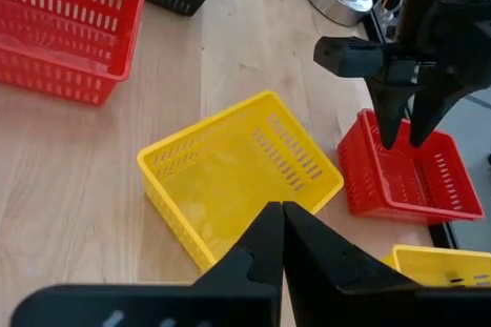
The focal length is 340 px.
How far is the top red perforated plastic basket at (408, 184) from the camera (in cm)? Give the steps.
Physical size ≈ 15.3 cm
Opposite edges: (340, 160), (468, 176)
Size in the image = √((468 − 340)² + (176 − 160)²) = 129 px
Depth = focal length × physical size / size in the image = 340 × 15.3 / 129 = 40.3 cm
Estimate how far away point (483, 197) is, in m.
2.223
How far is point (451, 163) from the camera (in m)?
0.413
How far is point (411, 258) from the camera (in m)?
0.324
